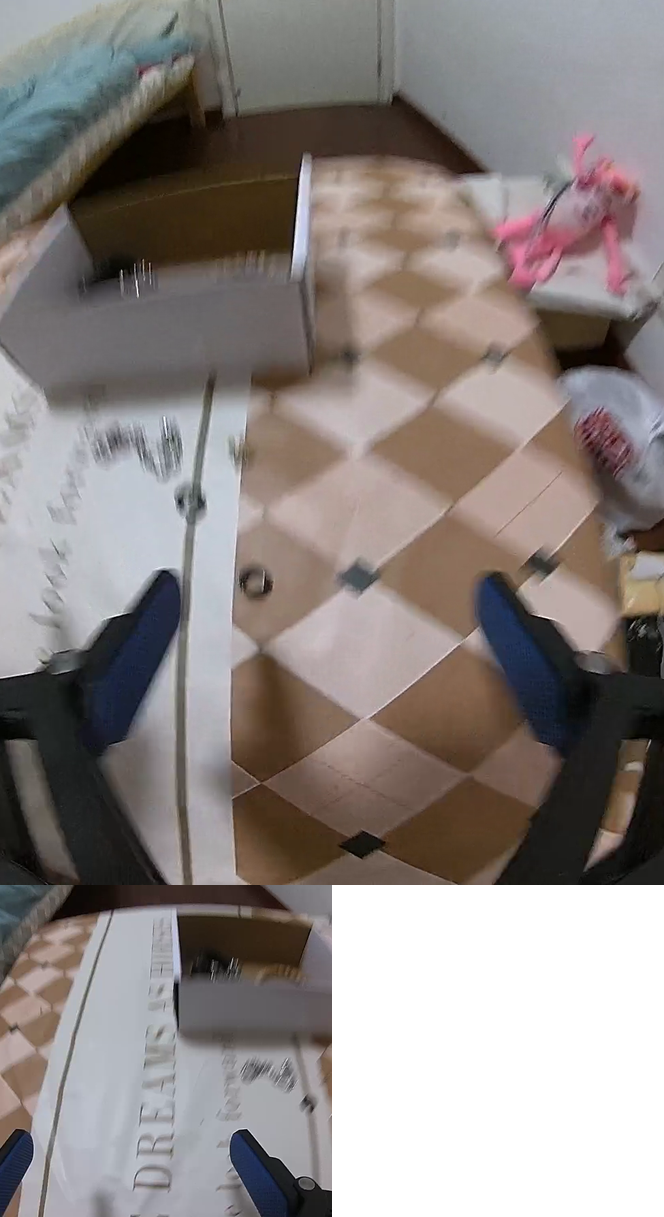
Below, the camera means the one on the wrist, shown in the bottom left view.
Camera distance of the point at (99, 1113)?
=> 19.8 centimeters.
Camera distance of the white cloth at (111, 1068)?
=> 22.0 centimeters.
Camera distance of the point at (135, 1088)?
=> 20.9 centimeters.
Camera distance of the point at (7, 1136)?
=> 18.3 centimeters.
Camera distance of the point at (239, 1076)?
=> 21.2 centimeters.
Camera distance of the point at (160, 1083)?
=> 21.1 centimeters.
